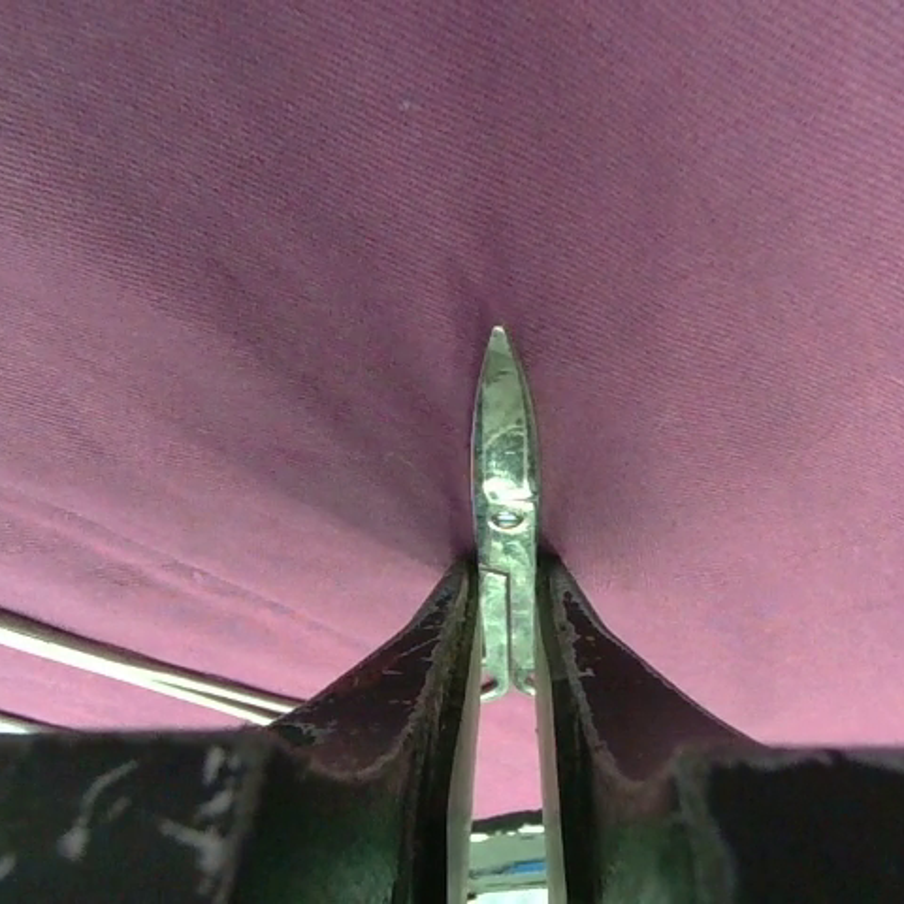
1. how far left-right is the purple cloth seen at (887, 249) relative to the hand
Measure in m. Digits only. Use signs: + is right.
0.041
2. Tell me how far into the scene the purple cloth seen at (887, 249) sits, measured from the camera. Measure in m. Digits only.
0.085
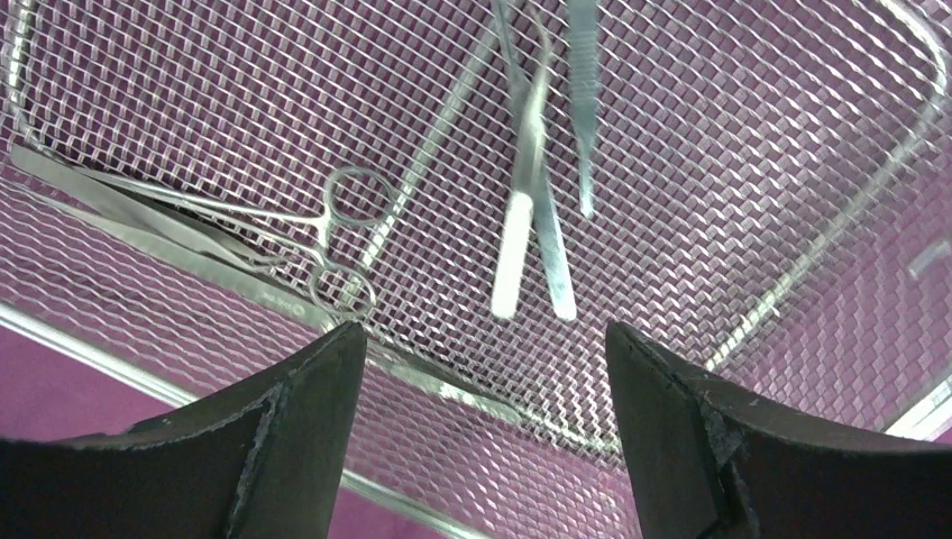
3. how far left-right is the purple cloth seen at (64, 401) relative to the hand
Measure in m. Digits only. Positive means right.
-0.208
4. Tell me how far into the scene the purple cloth seen at (64, 401) sits, measured from the camera. Measure in m. Digits only.
0.238
